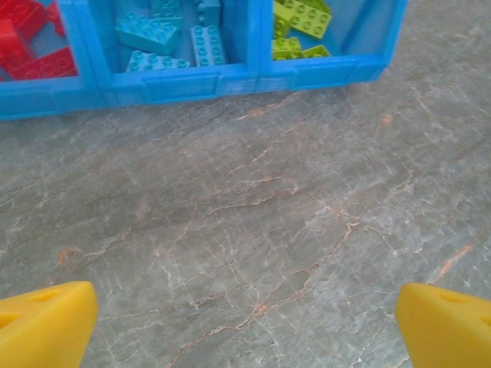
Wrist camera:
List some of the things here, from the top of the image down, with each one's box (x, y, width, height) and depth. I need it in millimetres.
green toy brick: [284, 0, 48, 39], 392 mm
blue plastic bin: [0, 0, 106, 120], 269 mm
blue plastic bin: [74, 0, 188, 107], 292 mm
blue plastic bin: [255, 0, 152, 92], 355 mm
green toy brick: [272, 1, 23, 38], 367 mm
red toy brick: [47, 2, 18, 35], 330 mm
light blue toy brick: [115, 12, 64, 42], 343 mm
light blue toy brick: [191, 25, 35, 42], 348 mm
green toy brick: [272, 38, 30, 23], 369 mm
green toy brick: [302, 44, 29, 14], 364 mm
red toy brick: [10, 47, 67, 33], 311 mm
light blue toy brick: [126, 51, 64, 21], 328 mm

